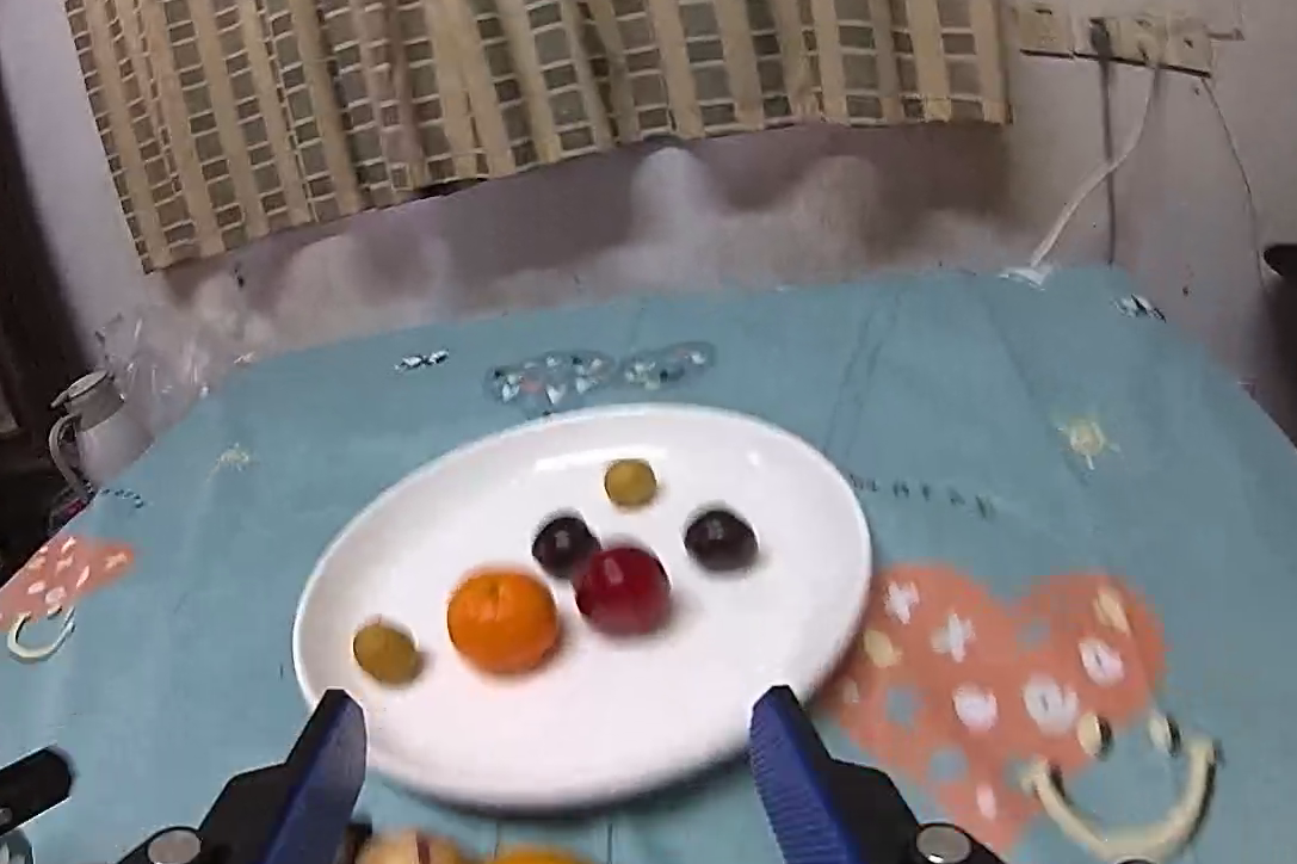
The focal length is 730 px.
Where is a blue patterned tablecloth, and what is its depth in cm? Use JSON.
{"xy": [992, 429], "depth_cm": 35.4}
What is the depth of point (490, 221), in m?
1.089
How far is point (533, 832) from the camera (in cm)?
24.2
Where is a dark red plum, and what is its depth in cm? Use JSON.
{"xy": [624, 586], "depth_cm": 29.6}
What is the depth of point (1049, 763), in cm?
19.9
